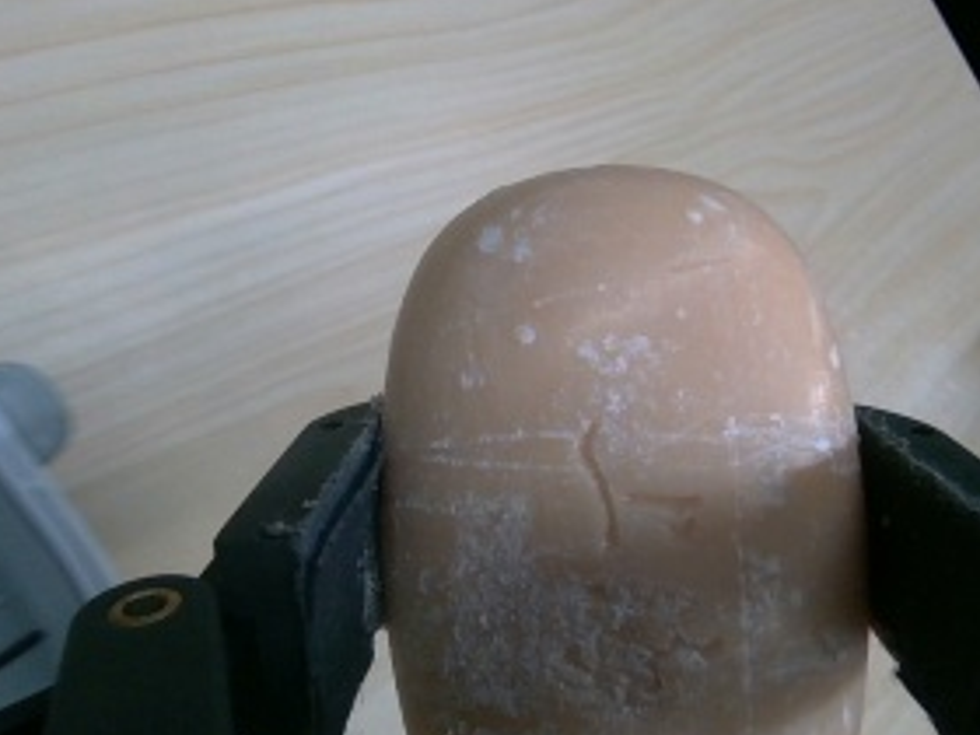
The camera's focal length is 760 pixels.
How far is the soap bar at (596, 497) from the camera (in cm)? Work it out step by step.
True span ~ 5.3 cm
Opposite edges: (383, 497), (859, 497)
Span in pixels = 859 - 383 = 476 px
Distance = focal length * true span / span in pixels = 760 * 5.3 / 476 = 8.5 cm
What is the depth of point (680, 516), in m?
0.078
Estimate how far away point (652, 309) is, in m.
0.081
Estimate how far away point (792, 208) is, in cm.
33.7
